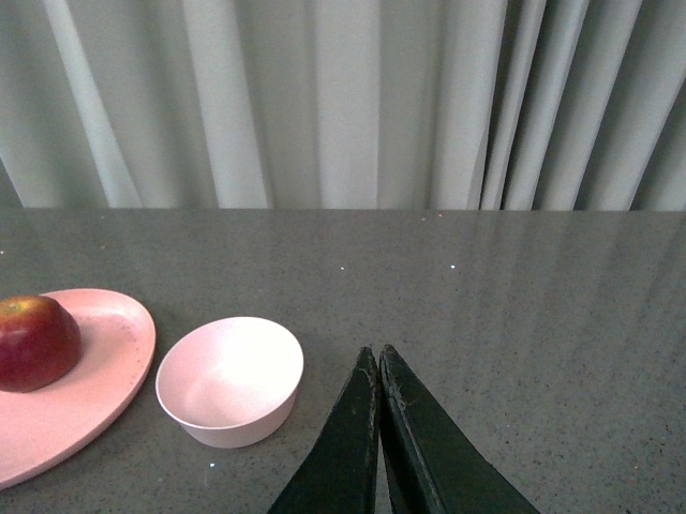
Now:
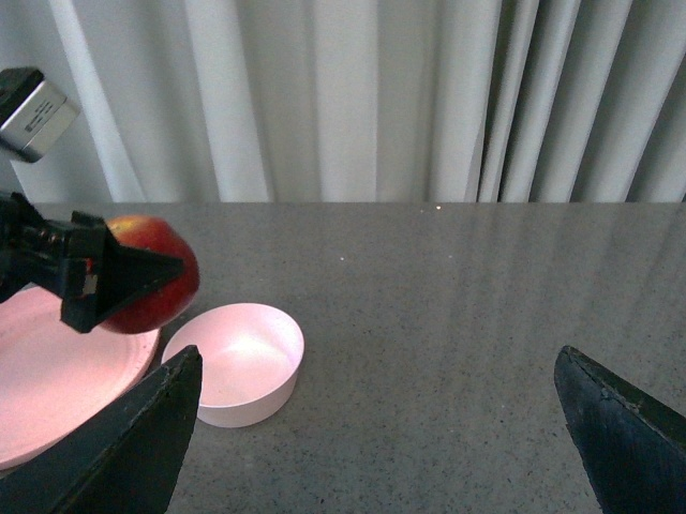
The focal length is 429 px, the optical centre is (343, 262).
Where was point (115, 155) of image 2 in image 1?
[111, 160]
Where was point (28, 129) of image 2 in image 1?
moved
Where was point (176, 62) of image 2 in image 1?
[174, 66]
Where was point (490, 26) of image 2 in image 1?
[495, 32]
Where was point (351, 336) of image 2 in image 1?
[351, 351]
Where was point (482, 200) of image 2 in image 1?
[485, 208]
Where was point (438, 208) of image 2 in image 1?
[440, 215]
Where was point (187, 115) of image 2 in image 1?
[185, 119]
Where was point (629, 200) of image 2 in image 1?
[634, 209]
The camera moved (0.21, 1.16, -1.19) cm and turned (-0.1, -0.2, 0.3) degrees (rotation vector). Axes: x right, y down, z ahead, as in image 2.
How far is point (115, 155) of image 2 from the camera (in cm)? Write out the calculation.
Same point in image 1: (111, 160)
Lens distortion: small
Without the rotation = (111, 160) rotated by (0.1, 0.2, -0.3) degrees = (112, 161)
Shift in y = 161 − 155 = 6 px, too small to triangulate
Depth by eye ≈ 68.8 cm
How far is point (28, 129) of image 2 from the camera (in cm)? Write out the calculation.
Same point in image 1: it moved, so can't triangulate
Depth by eye ≈ 22.4 cm
